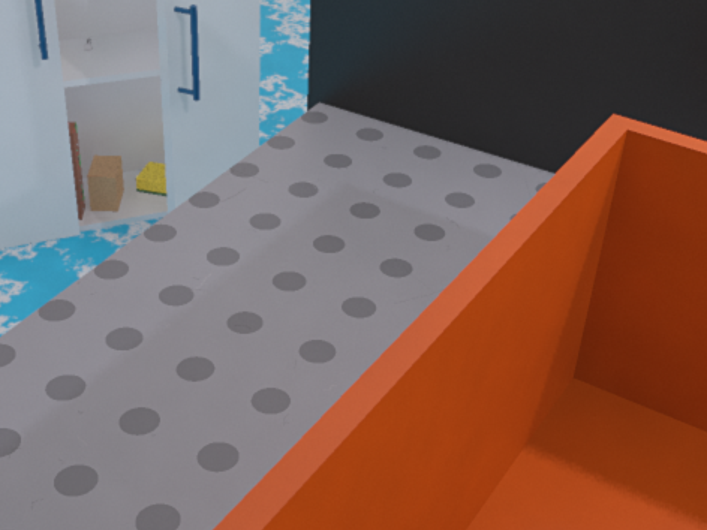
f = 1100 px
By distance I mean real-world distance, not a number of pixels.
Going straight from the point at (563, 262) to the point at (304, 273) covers 237 millimetres.
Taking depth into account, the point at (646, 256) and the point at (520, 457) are 128 millimetres apart.
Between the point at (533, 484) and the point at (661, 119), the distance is 334 millimetres.
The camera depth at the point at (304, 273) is 733 millimetres.
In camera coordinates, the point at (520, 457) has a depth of 596 millimetres.
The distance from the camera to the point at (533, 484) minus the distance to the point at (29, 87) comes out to -1242 millimetres.
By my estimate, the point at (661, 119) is 794 millimetres from the camera.
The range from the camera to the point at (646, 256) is 587 millimetres.
